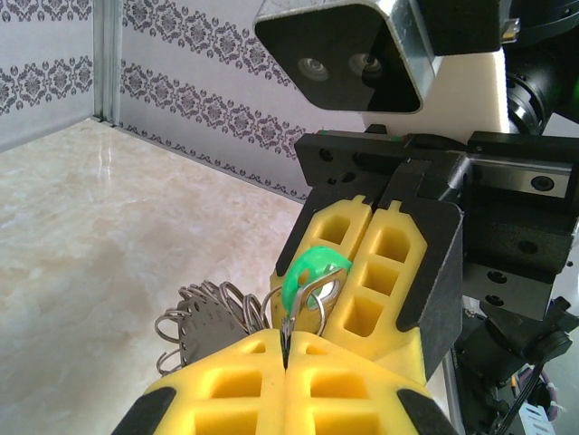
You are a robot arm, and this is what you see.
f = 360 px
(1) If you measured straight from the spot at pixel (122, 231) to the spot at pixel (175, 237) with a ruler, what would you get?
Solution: approximately 0.070 metres
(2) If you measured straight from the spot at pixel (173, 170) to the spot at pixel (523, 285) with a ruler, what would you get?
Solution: approximately 0.594 metres
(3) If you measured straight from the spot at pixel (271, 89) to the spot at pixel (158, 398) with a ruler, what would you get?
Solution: approximately 0.670 metres
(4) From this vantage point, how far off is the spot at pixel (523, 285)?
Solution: approximately 0.128 metres
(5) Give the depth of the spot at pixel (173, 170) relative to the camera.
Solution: approximately 0.637 metres
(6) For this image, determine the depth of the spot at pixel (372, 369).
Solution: approximately 0.071 metres
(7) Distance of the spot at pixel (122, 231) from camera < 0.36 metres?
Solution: no
